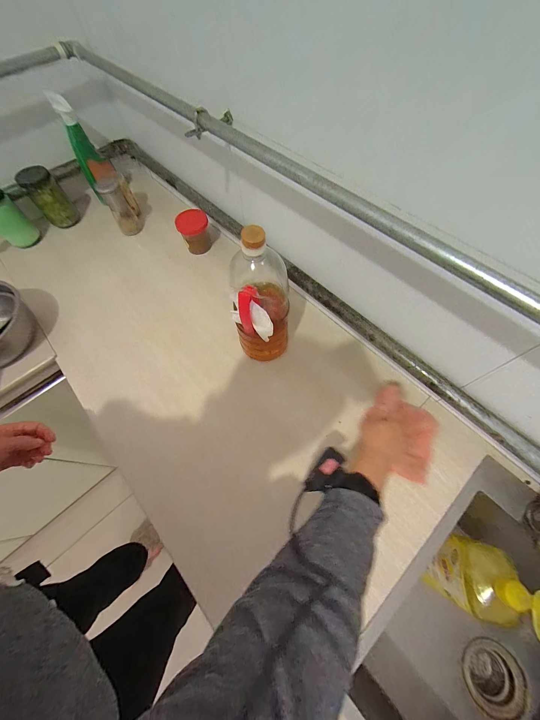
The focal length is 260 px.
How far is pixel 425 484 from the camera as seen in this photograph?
18.06 inches

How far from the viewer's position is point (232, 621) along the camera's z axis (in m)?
0.220

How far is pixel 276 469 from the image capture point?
491mm

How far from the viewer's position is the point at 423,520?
441mm

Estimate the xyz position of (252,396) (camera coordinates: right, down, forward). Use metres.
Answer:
(-0.037, 0.077, 0.556)

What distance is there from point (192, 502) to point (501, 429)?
53.0 centimetres

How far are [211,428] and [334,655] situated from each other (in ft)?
1.220

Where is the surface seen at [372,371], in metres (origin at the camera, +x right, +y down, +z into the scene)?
(0.219, 0.025, 0.555)

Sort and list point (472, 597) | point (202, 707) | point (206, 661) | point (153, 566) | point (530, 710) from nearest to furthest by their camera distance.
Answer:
point (202, 707)
point (206, 661)
point (472, 597)
point (530, 710)
point (153, 566)

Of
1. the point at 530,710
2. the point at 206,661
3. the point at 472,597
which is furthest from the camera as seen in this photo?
the point at 530,710

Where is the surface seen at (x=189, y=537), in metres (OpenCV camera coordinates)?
(-0.138, 0.303, 0.444)

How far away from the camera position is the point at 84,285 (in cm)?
82.0

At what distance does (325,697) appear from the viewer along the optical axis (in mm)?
197

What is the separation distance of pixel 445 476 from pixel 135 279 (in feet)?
2.941

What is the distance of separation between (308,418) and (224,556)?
0.908 ft

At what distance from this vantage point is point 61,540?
1.088 metres

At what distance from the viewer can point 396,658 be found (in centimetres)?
52.1

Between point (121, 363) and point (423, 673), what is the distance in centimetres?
89.3

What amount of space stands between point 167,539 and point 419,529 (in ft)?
1.393

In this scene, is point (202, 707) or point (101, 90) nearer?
point (202, 707)

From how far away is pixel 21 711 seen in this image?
6.18 inches

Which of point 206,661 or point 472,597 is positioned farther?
point 472,597

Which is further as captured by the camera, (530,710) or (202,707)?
(530,710)
